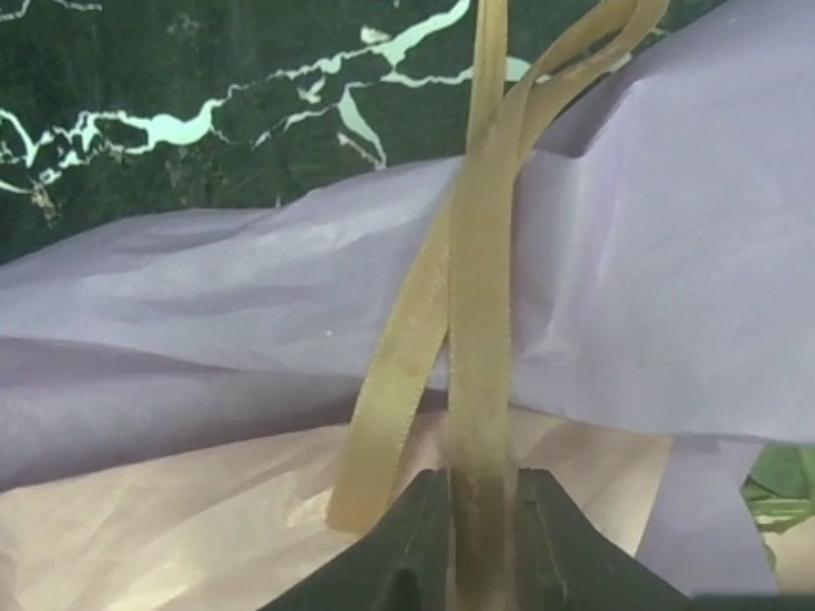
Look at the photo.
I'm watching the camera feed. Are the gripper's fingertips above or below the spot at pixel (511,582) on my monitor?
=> Above
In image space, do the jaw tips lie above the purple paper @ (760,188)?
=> Nope
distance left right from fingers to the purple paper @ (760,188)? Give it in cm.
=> right: 4.7
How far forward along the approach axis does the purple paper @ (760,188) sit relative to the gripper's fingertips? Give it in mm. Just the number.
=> 30
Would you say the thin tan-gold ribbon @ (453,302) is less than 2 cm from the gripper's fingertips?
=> Nope
